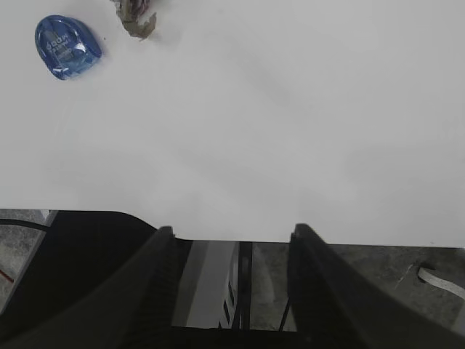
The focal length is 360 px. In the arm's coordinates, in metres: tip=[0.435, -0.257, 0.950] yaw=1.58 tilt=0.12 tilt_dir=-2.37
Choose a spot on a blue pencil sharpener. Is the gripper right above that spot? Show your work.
Blue pencil sharpener: at (68, 49)
Going straight down, the gripper lands at: (244, 124)
Gap right in the picture ≈ -0.121 m
Gap up in the picture ≈ 0.054 m
Picture right, in the arm's axes = (cos(yaw), sin(yaw)) = (cos(1.58), sin(1.58)) = (-0.009, 1.000)
Picture up, in the arm's axes = (-sin(yaw), cos(yaw)) = (-1.000, -0.009)
Move = gap right × picture right + gap up × picture up = -0.121 × (-0.009, 1.000) + 0.054 × (-1.000, -0.009) = (-0.053, -0.121) m
Target = tip + move = (0.435, -0.257) + (-0.053, -0.121) = (0.382, -0.378) m
Length of the move = √((-0.053)² + (-0.121)²) = 0.132 m
Lined up (within 0.02 m)? 0.132 ≥ 0.02, so no
